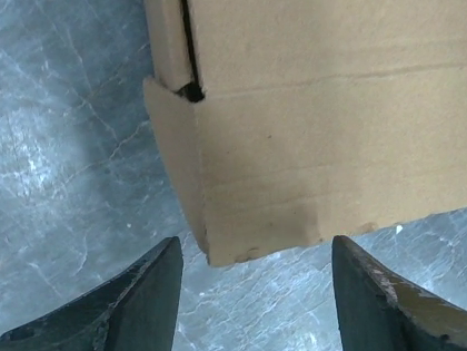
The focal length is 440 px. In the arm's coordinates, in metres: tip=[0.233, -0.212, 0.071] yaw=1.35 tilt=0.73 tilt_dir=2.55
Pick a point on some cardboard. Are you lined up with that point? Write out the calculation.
Cardboard: pixel (393, 74)
Spot straight below the gripper: (251, 247)
Offset right in the image ≈ 0.047 m
Offset up in the image ≈ 0.058 m
Image right, in the arm's axes = (cos(yaw), sin(yaw)) = (cos(1.35), sin(1.35)) = (0.219, 0.976)
Image up, in the arm's axes = (-sin(yaw), cos(yaw)) = (-0.976, 0.219)
Move = offset right * image right + offset up * image up = 0.047 * (0.219, 0.976) + 0.058 * (-0.976, 0.219) = (-0.046, 0.059) m
New position = tip + move = (0.233, -0.212) + (-0.046, 0.059) = (0.187, -0.153) m
Distance to move = sqrt((-0.046)^2 + 0.059^2) = 0.075 m
Lined up (within 0.02 m)? 0.075 >= 0.02, so no
